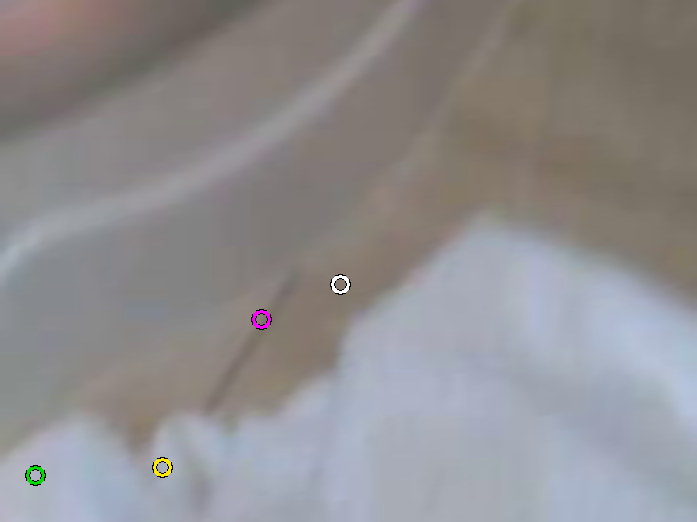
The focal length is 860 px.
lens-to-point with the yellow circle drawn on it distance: 15 inches
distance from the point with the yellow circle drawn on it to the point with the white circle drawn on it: 9 inches
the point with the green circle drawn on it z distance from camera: 15 inches
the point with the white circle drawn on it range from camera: 23 inches
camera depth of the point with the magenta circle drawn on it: 23 inches
